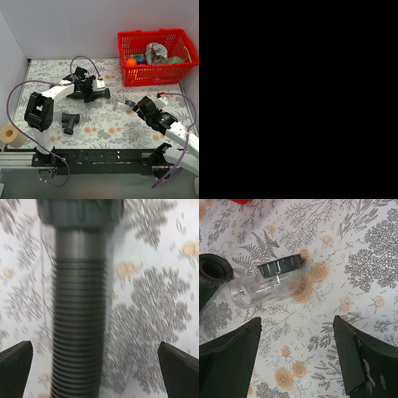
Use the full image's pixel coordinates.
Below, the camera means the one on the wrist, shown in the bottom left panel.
end effector tip to the hose @ [77, 368] distance - 1.6 in
